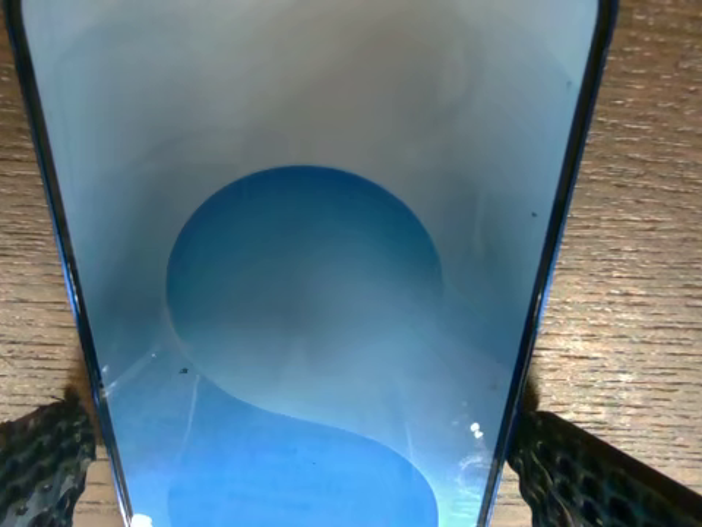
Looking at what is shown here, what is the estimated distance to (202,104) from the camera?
0.067 meters

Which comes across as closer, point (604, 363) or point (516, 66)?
point (516, 66)

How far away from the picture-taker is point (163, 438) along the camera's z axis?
9.0 centimetres

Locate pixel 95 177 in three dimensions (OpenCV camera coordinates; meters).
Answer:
(-0.039, -0.013, 0.070)

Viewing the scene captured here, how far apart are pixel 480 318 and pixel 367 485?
4.3cm

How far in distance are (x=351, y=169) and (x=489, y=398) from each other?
0.052 meters

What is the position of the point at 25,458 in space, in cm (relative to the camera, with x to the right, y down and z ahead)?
(-5.2, 3.2, 7.2)

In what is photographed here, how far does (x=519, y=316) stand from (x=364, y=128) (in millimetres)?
44

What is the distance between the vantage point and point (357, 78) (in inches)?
2.65

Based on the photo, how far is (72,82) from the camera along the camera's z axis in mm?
64

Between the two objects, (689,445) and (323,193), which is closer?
(323,193)

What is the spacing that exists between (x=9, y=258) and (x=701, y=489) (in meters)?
0.154

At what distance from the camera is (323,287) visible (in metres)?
0.079

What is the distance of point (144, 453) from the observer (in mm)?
92

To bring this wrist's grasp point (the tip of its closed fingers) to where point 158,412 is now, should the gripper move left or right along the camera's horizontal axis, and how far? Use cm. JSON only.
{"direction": "left", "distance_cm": 2.8}

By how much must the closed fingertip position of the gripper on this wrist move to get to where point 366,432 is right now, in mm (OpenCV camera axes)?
(12, -1, -2)

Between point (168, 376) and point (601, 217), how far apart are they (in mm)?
81

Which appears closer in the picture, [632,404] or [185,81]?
[185,81]

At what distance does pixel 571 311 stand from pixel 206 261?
0.219ft

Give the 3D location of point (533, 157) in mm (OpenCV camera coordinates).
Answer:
(28, -16, 75)

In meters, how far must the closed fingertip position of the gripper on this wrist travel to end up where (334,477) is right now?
0.011

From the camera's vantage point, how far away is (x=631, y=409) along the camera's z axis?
0.103 meters

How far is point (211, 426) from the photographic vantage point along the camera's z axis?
8.9 centimetres

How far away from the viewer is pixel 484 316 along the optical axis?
86 millimetres
